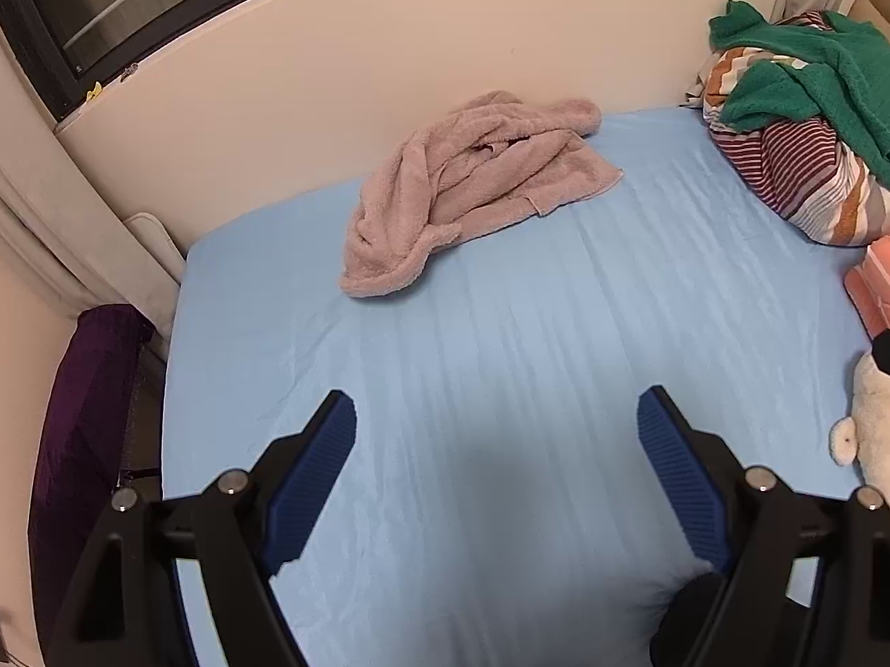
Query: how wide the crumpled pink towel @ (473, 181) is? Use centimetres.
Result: About 23.7 centimetres, judging by the image.
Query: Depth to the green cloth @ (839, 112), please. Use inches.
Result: Close to 22.3 inches.
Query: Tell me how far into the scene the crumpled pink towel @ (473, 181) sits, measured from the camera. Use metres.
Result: Depth: 0.776 metres.
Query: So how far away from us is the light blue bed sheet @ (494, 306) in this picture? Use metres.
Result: That's 0.718 metres.
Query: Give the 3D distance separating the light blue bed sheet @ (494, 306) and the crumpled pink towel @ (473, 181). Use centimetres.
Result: Close to 24.0 centimetres.
